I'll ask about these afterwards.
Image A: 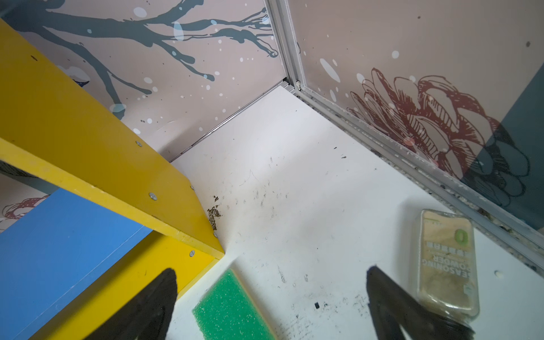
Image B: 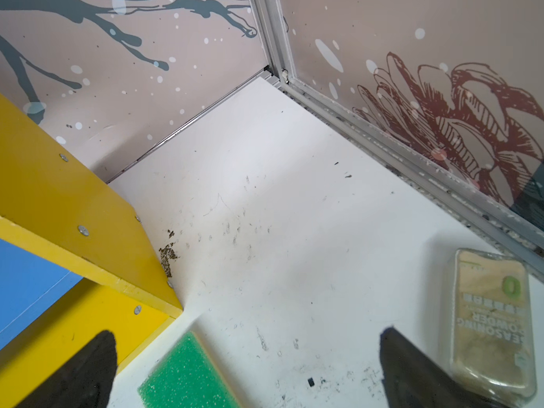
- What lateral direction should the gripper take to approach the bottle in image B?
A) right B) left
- A)
